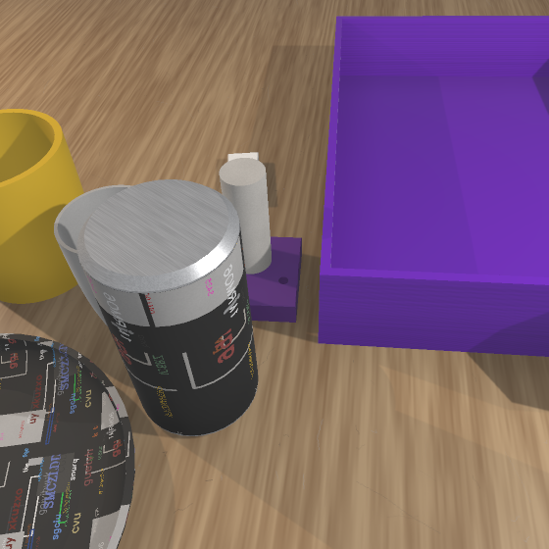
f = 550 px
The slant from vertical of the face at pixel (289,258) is 90°.
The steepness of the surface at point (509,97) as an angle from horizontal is 0°.
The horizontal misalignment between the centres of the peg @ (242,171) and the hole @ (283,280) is 3 cm.
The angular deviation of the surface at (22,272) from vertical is 2°.
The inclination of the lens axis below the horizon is 47°.
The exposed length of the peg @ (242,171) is 7 cm.
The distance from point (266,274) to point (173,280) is 15 cm.
